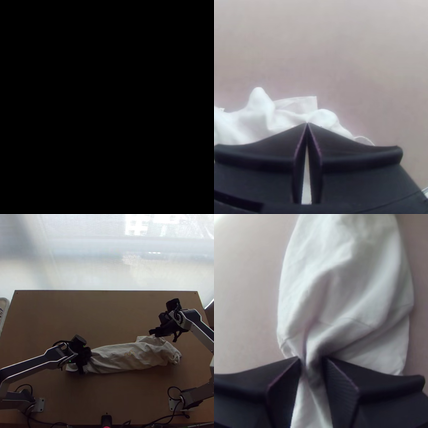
### So how far away from us is point (344, 148) in this picture?
about 55 mm

### distance camera point (294, 74)
about 170 mm

### Given 70 mm, is point (412, 82) nearer the camera than that?
no

### Which of the two, point (350, 21) or point (243, 94), is further from the camera?
point (243, 94)

### In this picture, how far from the camera is point (217, 7)?
about 167 mm

### Camera-to-point (393, 121) range?
about 165 mm

